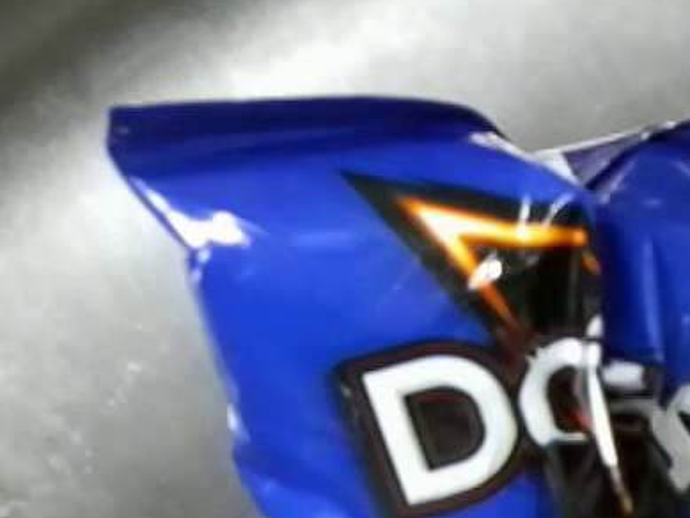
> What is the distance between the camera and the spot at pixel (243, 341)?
0.152 metres
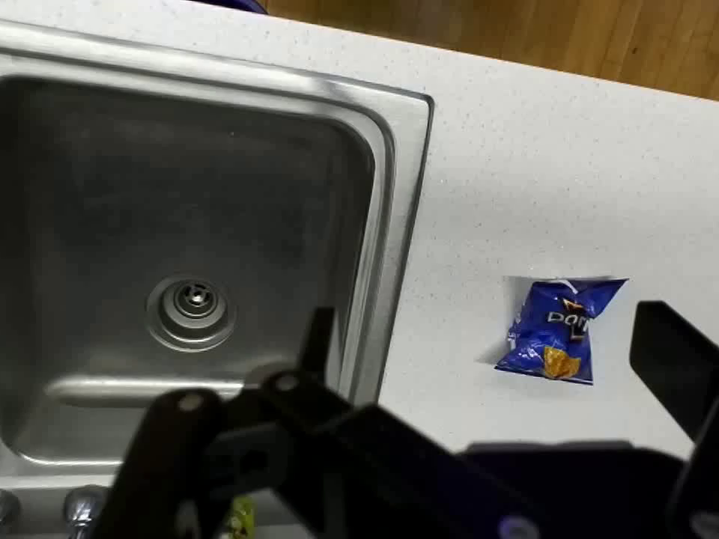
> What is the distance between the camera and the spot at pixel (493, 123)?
0.545 metres
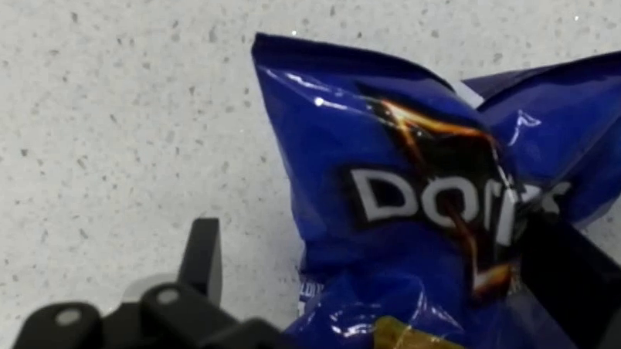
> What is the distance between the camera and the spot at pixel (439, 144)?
0.138 metres
